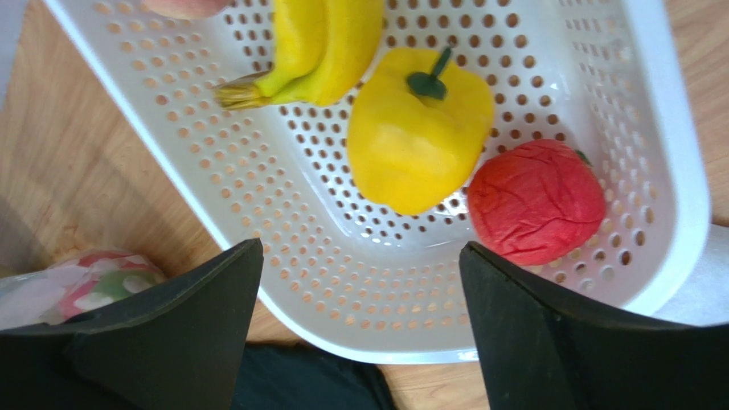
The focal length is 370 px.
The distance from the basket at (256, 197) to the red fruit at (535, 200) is 0.179 meters.
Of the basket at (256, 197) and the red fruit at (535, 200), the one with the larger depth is the basket.
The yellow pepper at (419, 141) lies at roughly 0.170 meters from the camera.
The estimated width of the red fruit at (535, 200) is 0.062 meters.
